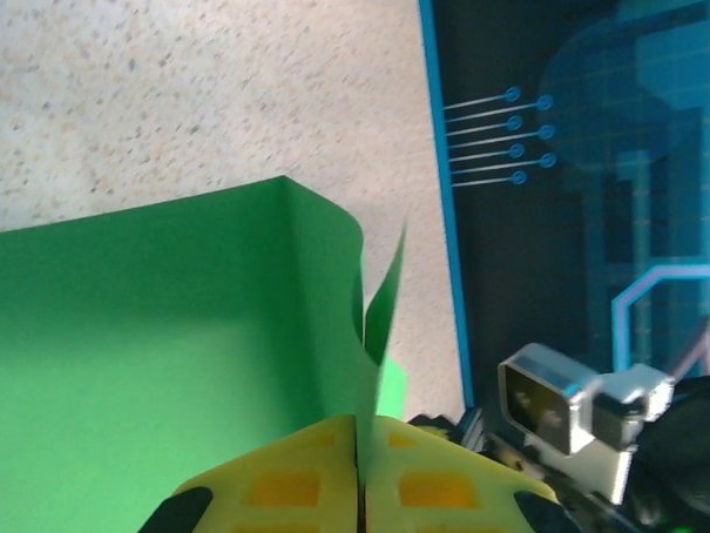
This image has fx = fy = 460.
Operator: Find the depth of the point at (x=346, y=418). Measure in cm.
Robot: 8.5 cm.
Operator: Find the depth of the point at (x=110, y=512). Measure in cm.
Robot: 21.2 cm.
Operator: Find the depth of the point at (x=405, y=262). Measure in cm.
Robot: 52.0 cm.
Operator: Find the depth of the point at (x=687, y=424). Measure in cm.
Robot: 23.7 cm.
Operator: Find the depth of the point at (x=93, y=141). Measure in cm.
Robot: 22.1 cm.
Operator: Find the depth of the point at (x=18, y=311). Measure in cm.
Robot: 18.9 cm.
